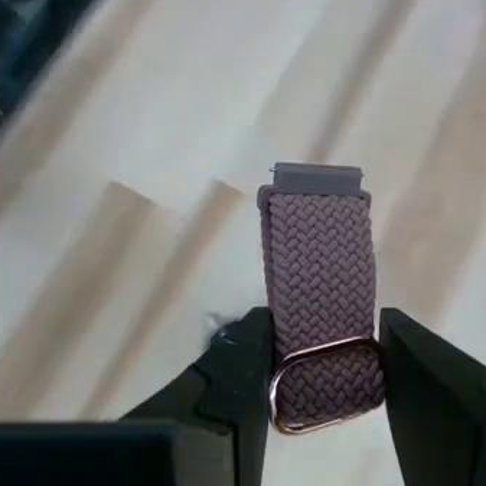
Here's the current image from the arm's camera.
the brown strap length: 2.1 in
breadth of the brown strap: 0.9 in
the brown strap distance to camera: 3.8 in
